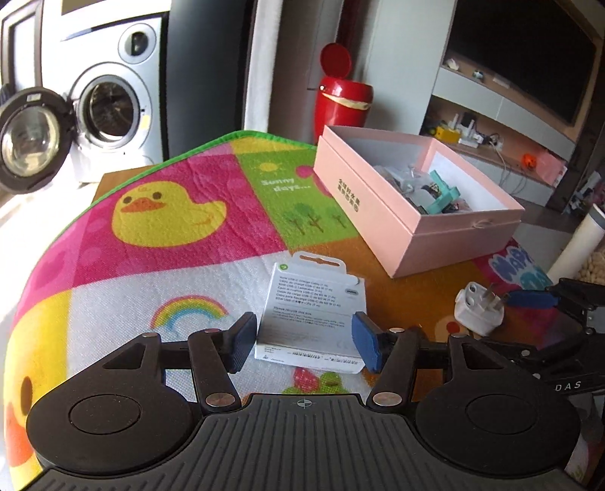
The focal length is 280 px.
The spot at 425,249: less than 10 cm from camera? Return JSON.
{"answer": false}
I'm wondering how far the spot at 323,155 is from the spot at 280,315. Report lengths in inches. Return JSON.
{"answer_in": 9.8}
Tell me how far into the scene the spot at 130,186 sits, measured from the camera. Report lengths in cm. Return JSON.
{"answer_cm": 28.9}
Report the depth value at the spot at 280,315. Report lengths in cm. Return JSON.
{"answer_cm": 13.9}
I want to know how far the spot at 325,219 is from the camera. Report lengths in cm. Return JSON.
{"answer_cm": 29.7}
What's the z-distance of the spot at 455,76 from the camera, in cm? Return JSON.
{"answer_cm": 132.6}
